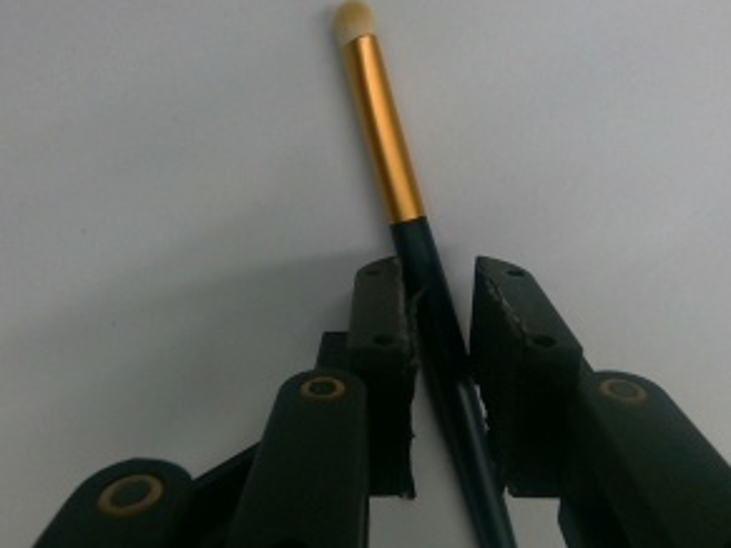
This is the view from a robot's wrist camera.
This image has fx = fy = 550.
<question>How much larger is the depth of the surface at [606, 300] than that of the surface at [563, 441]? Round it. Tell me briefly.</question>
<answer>5 centimetres more distance.</answer>
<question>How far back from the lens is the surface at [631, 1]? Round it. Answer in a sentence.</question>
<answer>Its depth is about 12 centimetres.</answer>
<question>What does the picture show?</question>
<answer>A makeup brush lies on a plain pale surface, with its handle between the two dark jaws of a gripper.</answer>
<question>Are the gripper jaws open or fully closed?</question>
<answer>Open</answer>
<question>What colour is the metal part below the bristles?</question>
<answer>It is a coppery gold colour.</answer>
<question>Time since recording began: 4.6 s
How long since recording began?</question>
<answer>It has been 4.6 s since recording began.</answer>
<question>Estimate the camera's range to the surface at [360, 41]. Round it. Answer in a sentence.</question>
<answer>The surface at [360, 41] sits about 11 centimetres away.</answer>
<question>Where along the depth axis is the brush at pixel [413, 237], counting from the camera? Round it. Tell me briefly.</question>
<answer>Somewhere near 11 centimetres.</answer>
